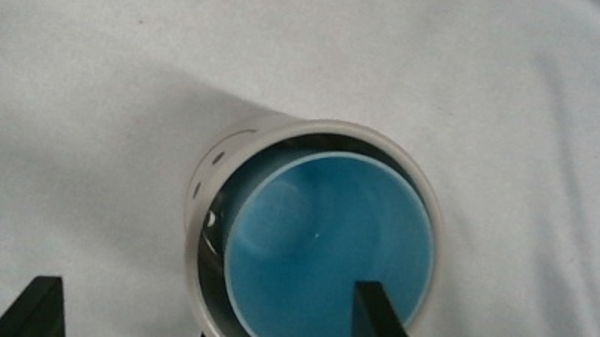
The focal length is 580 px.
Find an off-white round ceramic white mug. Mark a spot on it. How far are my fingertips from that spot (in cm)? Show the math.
Where the fingertips would meet: at (208, 314), depth: about 16.4 cm
Off-white round ceramic white mug: at (211, 197), depth: about 19.3 cm
Forward = object depth - fingertip depth = 19.3 - 16.4 = 2.9 cm
Right of the fingertips: about -0.1 cm
Down from the fingertips: about -2.8 cm
Total distance = sqrt(forward^2 + right^2 + down^2) = sqrt(2.9^2 + (-0.1)^2 + (-2.8)^2) = 4.0 cm
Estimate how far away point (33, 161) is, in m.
0.266
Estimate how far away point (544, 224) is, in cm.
31.2
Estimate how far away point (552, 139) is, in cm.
31.0
